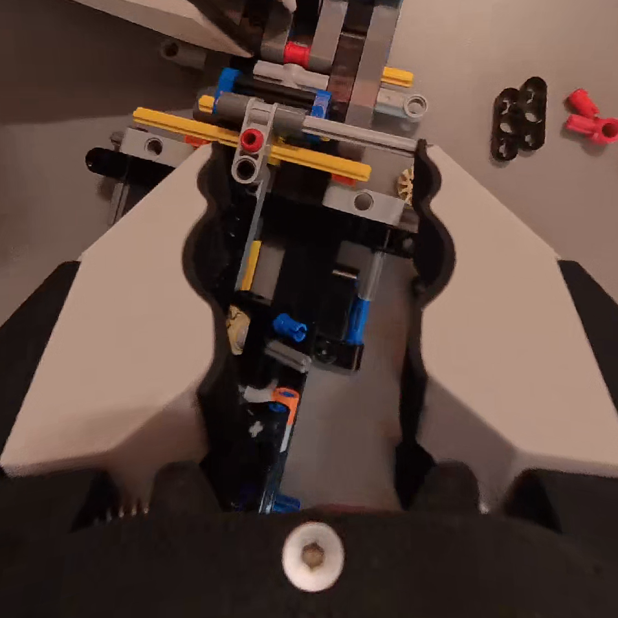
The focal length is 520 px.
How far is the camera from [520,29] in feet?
0.501

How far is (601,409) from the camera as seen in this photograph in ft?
0.233

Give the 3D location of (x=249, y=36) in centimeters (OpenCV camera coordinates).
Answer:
(-1.8, -8.3, 14.4)

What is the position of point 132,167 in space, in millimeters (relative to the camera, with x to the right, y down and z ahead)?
(-54, -44, 154)

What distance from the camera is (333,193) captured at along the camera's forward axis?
14.8 centimetres

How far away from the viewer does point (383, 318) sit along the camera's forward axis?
0.569 ft

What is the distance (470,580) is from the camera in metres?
0.054

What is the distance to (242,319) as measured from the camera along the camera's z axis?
0.165 metres

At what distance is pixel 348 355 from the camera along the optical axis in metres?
0.166

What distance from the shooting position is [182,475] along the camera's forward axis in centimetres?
6.5

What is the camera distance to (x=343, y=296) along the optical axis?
160 mm

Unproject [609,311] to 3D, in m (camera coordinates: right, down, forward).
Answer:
(0.048, -0.001, 0.083)
